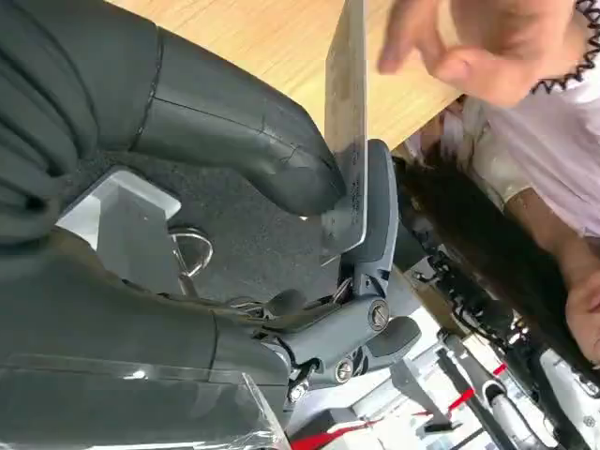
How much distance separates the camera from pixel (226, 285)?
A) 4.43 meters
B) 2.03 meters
B
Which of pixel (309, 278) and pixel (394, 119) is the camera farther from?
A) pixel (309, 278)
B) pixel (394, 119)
A
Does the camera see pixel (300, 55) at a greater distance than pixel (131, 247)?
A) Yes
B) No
B
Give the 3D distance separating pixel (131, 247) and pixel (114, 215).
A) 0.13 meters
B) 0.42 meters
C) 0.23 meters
A
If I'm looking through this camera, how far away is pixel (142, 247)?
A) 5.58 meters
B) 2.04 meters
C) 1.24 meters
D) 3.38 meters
C
